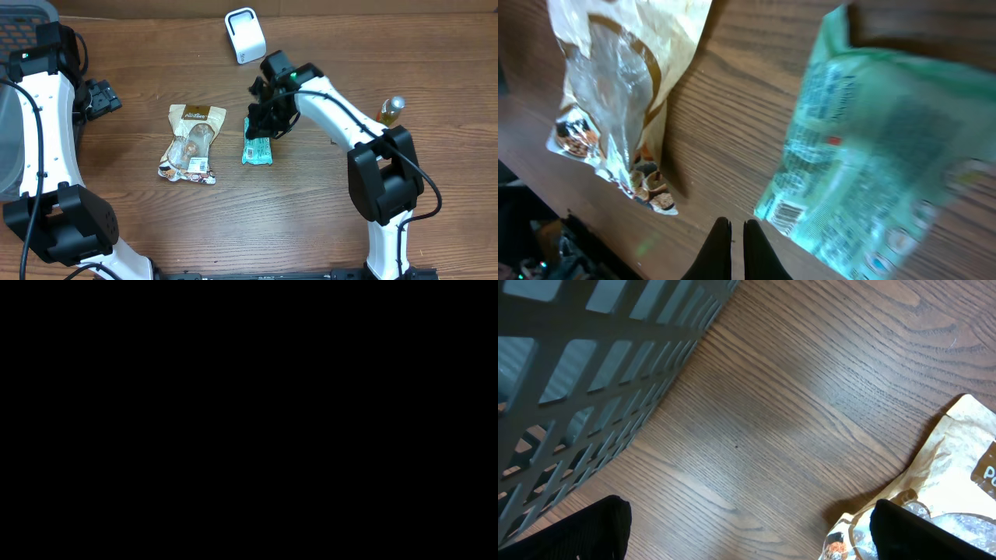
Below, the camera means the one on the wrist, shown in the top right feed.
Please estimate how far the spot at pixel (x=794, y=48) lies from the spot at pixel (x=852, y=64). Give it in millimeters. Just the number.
47

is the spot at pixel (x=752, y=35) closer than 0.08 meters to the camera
no

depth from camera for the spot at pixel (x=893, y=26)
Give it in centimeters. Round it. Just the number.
10

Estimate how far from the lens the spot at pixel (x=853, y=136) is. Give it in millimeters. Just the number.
94

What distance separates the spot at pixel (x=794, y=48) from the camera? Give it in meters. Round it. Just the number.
0.13

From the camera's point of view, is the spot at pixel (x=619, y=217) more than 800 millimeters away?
no

